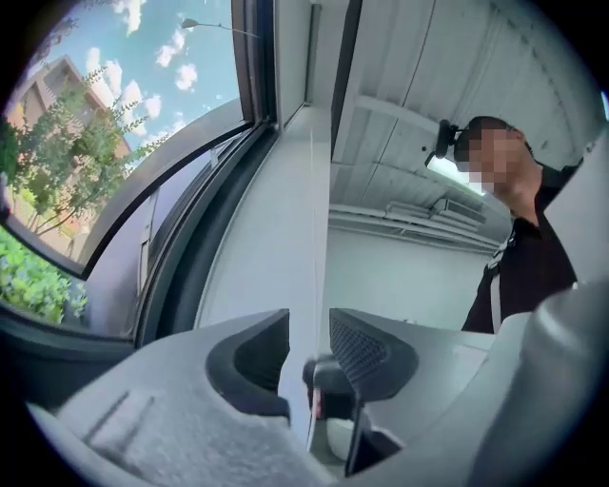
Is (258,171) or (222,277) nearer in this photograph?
(222,277)

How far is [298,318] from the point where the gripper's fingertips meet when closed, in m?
0.133

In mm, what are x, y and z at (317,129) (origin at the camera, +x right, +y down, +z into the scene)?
(59, -531, 583)

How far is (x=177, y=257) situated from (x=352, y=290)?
1918 millimetres

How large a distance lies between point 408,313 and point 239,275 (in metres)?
2.359

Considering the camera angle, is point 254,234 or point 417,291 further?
point 417,291

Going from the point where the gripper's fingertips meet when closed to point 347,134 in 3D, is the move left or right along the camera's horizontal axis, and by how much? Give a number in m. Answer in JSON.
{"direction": "right", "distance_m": 0.386}

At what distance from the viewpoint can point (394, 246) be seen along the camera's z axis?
6.833ft

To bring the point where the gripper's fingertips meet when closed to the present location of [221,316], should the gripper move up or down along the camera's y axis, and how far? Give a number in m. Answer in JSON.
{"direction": "down", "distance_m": 0.078}

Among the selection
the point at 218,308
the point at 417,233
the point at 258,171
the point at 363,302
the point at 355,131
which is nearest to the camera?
the point at 218,308

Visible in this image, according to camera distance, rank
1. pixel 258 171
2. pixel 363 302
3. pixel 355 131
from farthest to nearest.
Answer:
pixel 363 302 → pixel 355 131 → pixel 258 171

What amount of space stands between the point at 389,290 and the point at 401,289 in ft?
0.660

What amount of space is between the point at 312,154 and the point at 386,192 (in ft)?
5.930

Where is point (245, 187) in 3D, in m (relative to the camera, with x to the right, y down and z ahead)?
(-0.158, -0.144, 0.358)

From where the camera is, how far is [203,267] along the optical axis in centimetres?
23.9

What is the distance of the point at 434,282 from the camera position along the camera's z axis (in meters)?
1.848

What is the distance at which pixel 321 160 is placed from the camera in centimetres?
44.1

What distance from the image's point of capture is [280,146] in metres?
0.490

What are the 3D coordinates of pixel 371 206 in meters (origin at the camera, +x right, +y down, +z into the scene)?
(1.041, -0.536, 2.098)

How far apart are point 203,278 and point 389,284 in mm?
2209

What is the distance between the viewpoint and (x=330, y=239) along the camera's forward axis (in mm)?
2101

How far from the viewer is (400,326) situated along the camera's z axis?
0.190 ft

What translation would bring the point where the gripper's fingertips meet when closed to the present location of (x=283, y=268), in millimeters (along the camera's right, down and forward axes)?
(-48, -2, 151)

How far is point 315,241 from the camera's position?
291 mm

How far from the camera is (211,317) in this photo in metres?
0.211

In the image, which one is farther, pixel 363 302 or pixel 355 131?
pixel 363 302

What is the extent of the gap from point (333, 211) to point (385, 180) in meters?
0.816
